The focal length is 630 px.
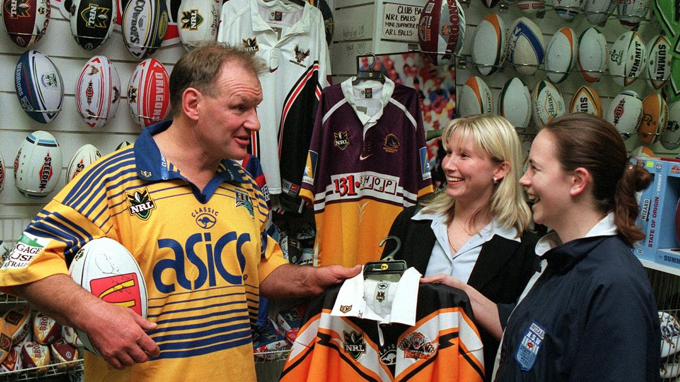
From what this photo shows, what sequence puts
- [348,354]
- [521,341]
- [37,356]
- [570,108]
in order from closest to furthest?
[521,341] < [348,354] < [37,356] < [570,108]

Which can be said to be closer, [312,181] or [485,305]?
[485,305]

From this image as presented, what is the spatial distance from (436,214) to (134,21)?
209cm

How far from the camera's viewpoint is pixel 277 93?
3.74 m

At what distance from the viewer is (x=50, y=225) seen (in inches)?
69.4

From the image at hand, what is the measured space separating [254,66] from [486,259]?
3.37 feet

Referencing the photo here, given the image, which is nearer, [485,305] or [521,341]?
[521,341]

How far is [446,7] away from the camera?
12.2 ft

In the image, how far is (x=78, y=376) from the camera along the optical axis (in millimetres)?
3430

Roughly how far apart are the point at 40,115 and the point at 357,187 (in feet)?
5.83

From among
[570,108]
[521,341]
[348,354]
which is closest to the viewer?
[521,341]

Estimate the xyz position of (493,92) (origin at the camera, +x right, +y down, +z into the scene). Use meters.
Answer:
(1.07, -0.69, 4.45)

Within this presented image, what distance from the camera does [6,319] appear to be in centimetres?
334

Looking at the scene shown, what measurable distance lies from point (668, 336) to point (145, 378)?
7.47 feet

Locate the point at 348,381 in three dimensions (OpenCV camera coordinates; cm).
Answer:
(3, 59, 196)

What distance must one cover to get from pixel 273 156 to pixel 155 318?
1950mm

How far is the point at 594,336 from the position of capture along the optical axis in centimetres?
142

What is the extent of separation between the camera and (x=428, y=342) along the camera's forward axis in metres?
1.87

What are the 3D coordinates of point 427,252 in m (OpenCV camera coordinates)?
(0.32, 0.22, 2.29)

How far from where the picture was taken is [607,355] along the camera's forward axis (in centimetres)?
138

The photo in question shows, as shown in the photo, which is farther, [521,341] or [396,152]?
[396,152]

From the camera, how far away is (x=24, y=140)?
138 inches

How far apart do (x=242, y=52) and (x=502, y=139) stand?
989 millimetres
